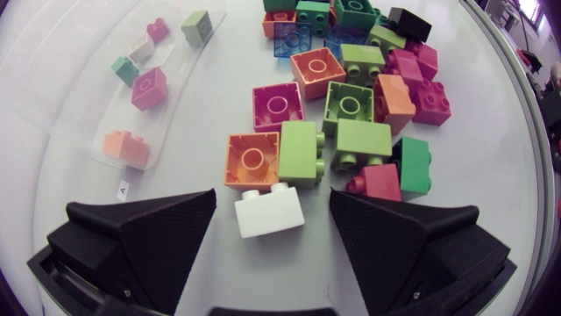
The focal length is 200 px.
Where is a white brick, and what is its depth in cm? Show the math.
Position in the image: (269, 211)
Edge pixels: (237, 217), (299, 201)
Size in the image = √((299 - 237)² + (217 - 201)²) = 64 px
Physical size ≈ 3.2 cm
Distance = focal length × physical size / size in the image = 200 × 3.2 / 64 = 10.0 cm
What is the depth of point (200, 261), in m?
0.11
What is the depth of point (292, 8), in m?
0.16
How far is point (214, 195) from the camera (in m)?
0.11
